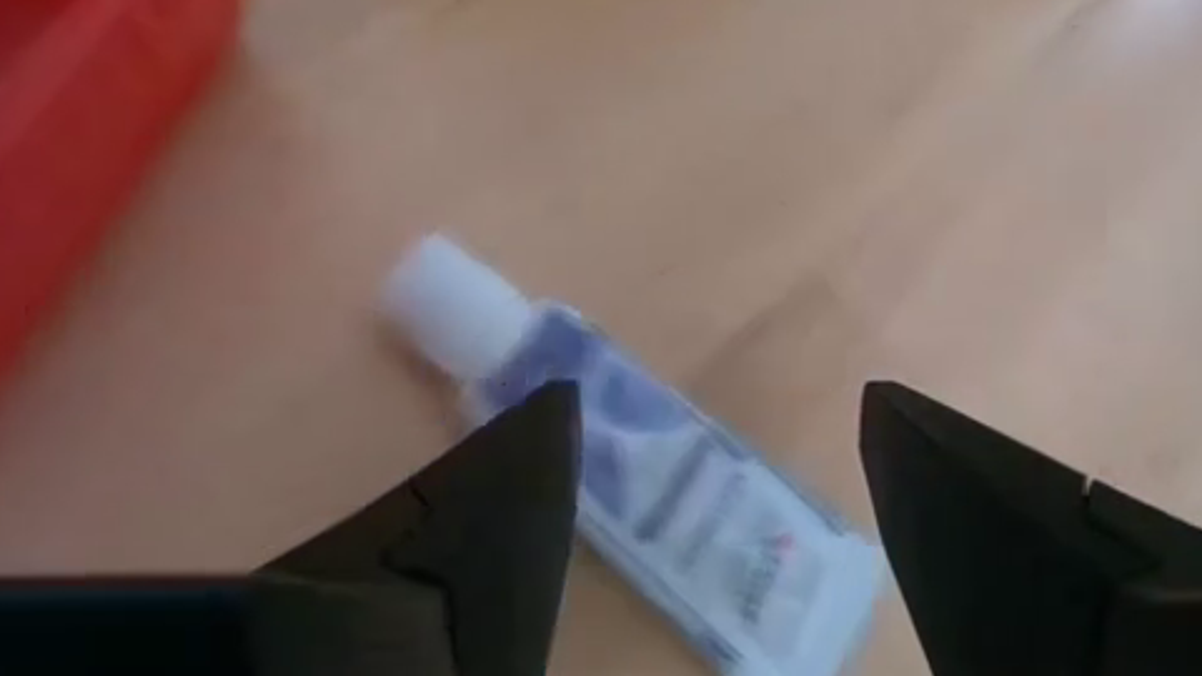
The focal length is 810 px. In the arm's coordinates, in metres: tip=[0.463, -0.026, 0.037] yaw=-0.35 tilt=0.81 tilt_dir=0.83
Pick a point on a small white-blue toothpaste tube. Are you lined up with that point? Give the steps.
Small white-blue toothpaste tube: pixel (672, 514)
Where the gripper would land if lowered vertically: (674, 449)
Error right in the picture ≈ -0.001 m
Error up in the picture ≈ -0.010 m
Picture right, in the arm's axes = (cos(yaw), sin(yaw)) = (cos(-0.35), sin(-0.35)) = (0.939, -0.343)
Picture up, in the arm's axes = (-sin(yaw), cos(yaw)) = (0.343, 0.939)
Move = error right × picture right + error up × picture up = -0.001 × (0.939, -0.343) + (-0.010) × (0.343, 0.939) = (-0.004, -0.009) m
New position = tip + move = (0.463, -0.026) + (-0.004, -0.009) = (0.459, -0.035) m
Length of the move = √((-0.004)² + (-0.009)²) = 0.010 m
Lined up (within 0.02 m)? 0.010 < 0.02, so yes
